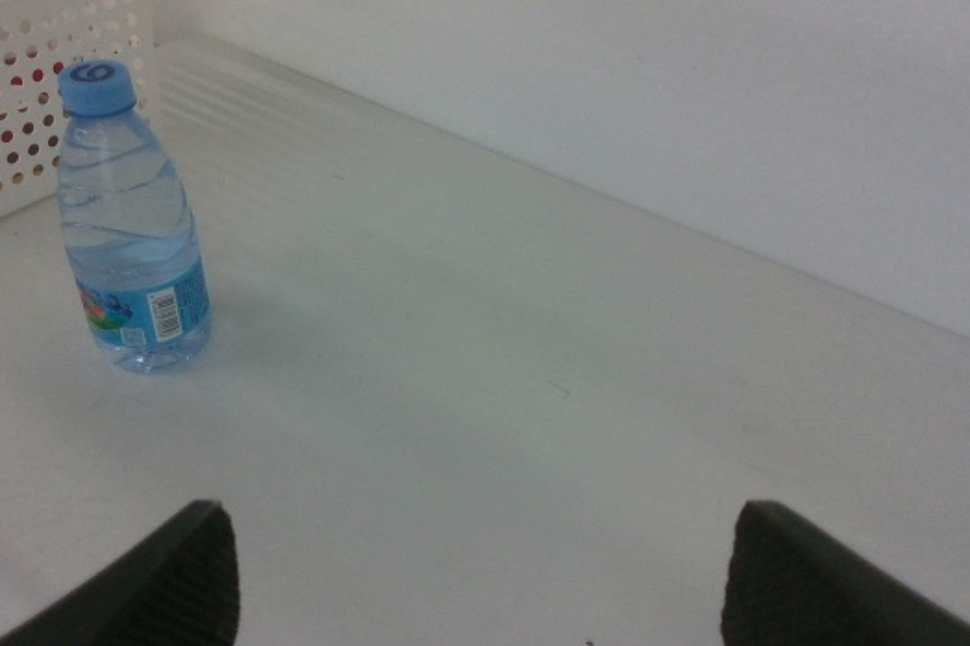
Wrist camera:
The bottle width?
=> About 6.0 cm.
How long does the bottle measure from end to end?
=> About 16.7 cm.
